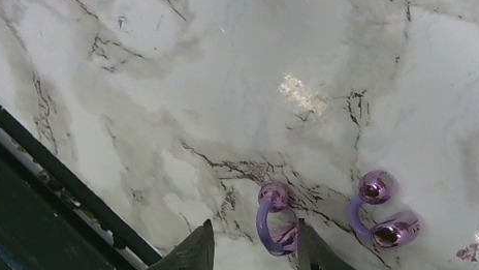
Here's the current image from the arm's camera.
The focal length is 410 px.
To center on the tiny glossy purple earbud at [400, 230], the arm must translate right.
